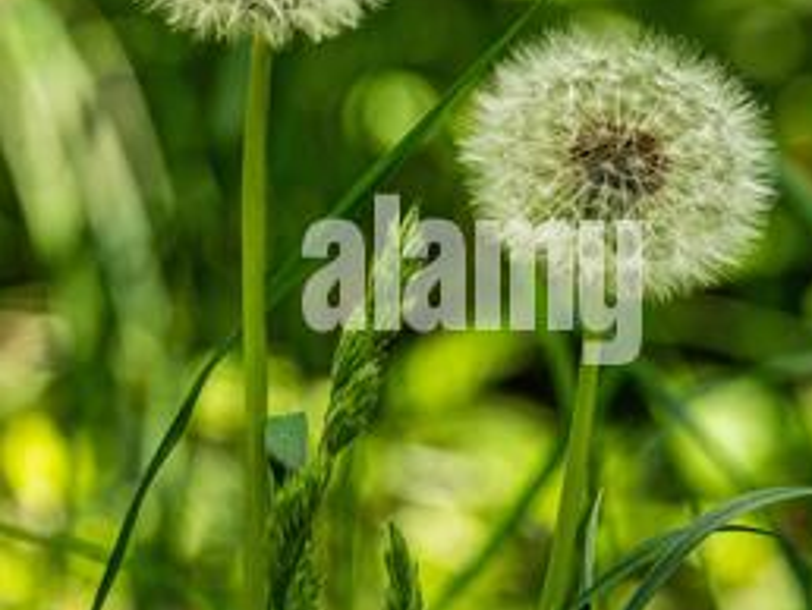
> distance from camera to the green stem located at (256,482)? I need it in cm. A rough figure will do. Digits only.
47
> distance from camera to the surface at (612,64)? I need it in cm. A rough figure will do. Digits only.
49
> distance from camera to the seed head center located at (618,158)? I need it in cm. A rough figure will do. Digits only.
48
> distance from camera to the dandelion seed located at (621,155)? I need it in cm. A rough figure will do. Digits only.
48
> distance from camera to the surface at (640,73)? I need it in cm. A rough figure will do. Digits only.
49
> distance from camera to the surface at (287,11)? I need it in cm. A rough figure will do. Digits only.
48
